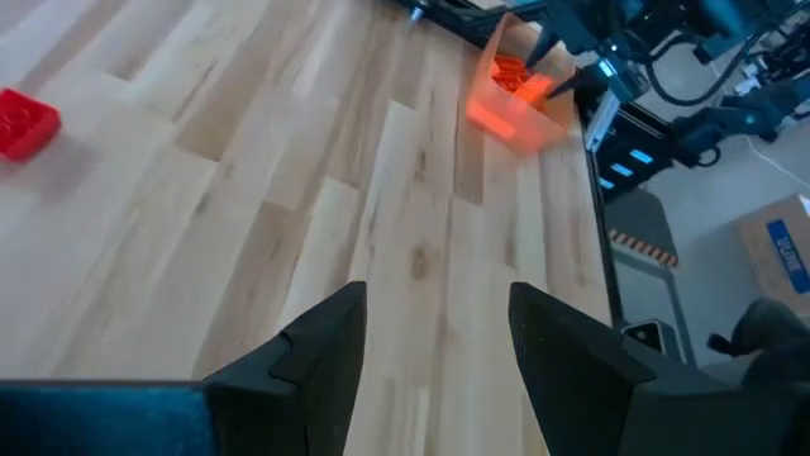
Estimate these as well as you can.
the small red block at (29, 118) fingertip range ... 32.7cm
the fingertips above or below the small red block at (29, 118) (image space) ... below
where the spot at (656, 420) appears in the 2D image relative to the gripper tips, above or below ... below
